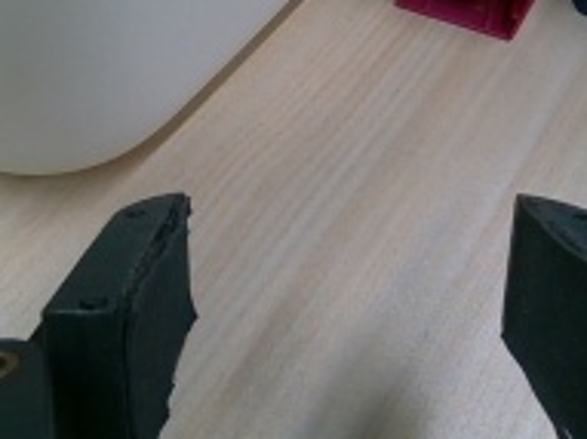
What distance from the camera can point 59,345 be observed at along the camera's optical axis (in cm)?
6.8

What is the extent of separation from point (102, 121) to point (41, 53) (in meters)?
0.02

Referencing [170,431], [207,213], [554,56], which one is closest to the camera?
[170,431]

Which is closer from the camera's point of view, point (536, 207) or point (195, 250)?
point (536, 207)

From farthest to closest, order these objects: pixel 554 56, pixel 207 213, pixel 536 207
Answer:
pixel 554 56, pixel 207 213, pixel 536 207

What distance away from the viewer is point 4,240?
132mm

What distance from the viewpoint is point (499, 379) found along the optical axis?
0.427ft

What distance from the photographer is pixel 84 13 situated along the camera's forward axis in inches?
3.75

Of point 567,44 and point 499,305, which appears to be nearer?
point 499,305

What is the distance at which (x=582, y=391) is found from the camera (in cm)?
6.8

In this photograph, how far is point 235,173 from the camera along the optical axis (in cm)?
14.5

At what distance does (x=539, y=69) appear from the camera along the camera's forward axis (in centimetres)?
16.9

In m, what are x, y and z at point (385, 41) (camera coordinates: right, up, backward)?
(0.023, 0.045, -0.167)

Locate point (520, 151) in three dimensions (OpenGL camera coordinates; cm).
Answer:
(5.3, 1.6, -15.6)

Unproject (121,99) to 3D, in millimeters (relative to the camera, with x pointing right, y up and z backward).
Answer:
(-30, 21, -116)

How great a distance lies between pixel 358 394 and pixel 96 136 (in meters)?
0.07

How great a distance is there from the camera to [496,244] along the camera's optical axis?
144mm

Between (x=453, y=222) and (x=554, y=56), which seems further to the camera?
(x=554, y=56)

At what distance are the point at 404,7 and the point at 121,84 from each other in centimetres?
8.9

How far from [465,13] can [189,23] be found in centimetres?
8.5

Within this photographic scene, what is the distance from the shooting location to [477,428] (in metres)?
0.12

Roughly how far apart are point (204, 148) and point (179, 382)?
51 mm

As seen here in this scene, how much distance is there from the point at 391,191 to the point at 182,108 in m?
0.05
